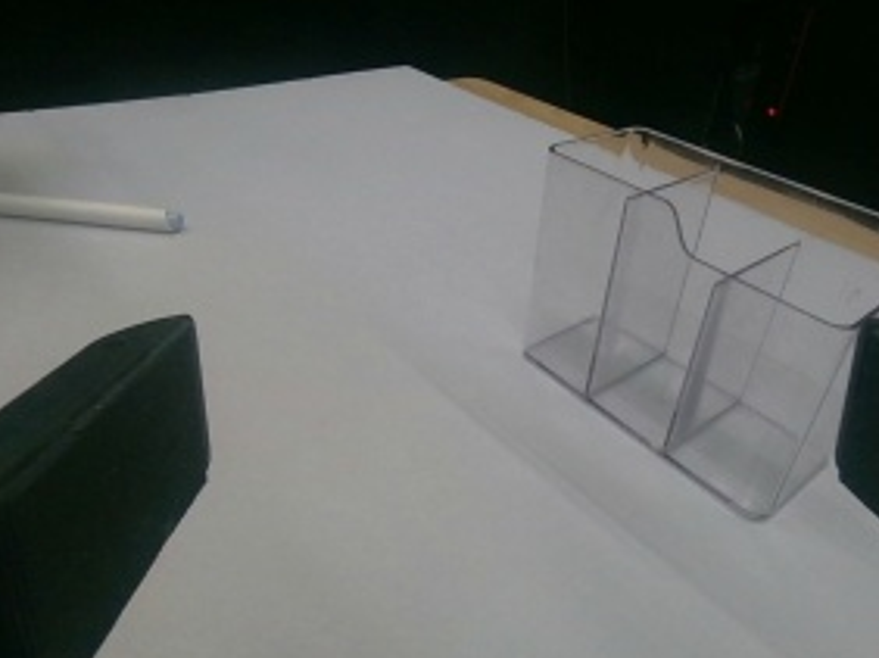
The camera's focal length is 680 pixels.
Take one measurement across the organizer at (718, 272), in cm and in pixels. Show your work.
Real span ≈ 11.4 cm
Edges: (627, 427), (757, 171)
Apparent span = √((757 - 627)² + (427 - 171)²) = 287 px
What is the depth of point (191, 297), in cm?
34.1
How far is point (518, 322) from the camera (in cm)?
34.4
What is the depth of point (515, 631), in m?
0.201
